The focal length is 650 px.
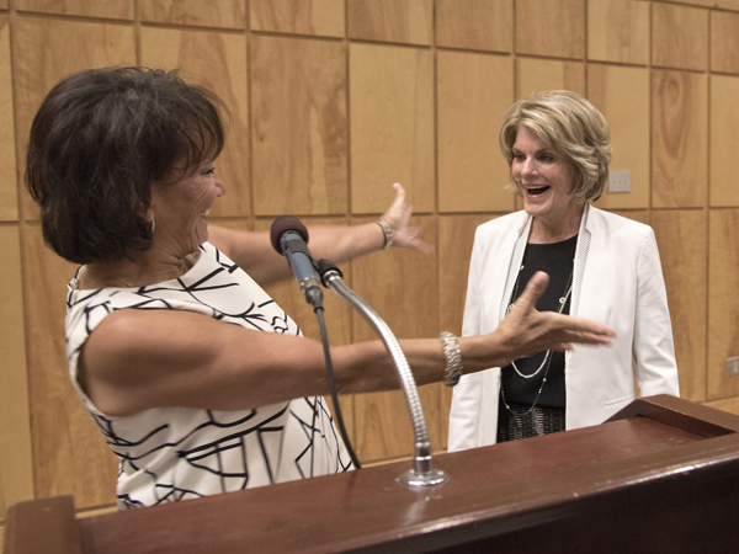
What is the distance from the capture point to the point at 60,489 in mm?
3029

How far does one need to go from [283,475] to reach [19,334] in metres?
2.31

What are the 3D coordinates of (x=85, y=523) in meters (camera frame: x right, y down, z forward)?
(-0.36, 0.32, 0.83)

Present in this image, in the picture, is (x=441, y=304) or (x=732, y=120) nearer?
(x=441, y=304)

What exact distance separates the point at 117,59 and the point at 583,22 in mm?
2746

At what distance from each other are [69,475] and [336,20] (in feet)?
8.53

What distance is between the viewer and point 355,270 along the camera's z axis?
11.6ft

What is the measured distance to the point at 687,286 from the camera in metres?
4.42

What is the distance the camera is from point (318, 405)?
1277 mm

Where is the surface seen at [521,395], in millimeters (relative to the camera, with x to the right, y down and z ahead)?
(467, 365, 2004)

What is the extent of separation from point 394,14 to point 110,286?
2.85 meters

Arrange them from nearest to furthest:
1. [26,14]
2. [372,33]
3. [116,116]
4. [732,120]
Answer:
1. [116,116]
2. [26,14]
3. [372,33]
4. [732,120]

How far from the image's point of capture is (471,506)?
770mm

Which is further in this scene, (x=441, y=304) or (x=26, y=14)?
(x=441, y=304)

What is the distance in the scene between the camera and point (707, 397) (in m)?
4.52

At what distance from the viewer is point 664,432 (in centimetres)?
112

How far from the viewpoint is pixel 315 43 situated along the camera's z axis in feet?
11.0

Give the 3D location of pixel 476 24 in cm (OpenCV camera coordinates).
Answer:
(61, -145, 373)

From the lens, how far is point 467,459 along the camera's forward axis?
3.30ft

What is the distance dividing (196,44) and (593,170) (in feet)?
6.61

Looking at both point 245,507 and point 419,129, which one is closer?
point 245,507

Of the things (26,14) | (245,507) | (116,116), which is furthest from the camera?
(26,14)

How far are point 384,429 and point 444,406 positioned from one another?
39 centimetres
